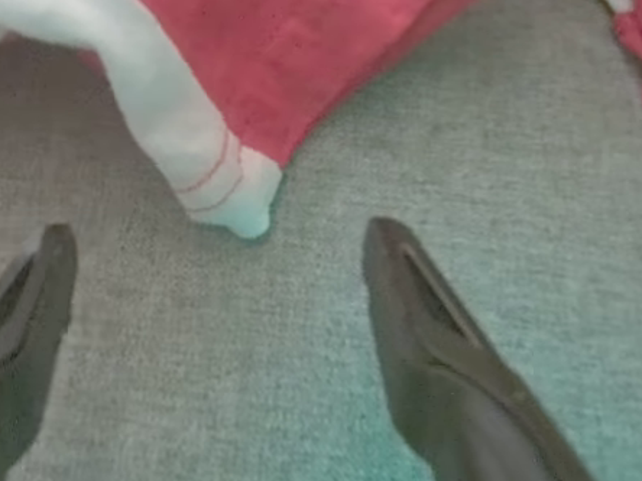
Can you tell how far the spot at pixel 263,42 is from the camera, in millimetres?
130
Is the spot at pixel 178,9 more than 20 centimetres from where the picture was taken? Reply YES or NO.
NO
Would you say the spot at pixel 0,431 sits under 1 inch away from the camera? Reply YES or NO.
NO
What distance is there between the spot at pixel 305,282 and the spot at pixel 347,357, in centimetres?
1.5
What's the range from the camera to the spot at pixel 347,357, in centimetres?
12.6
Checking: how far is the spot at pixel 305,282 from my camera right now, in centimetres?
13.2
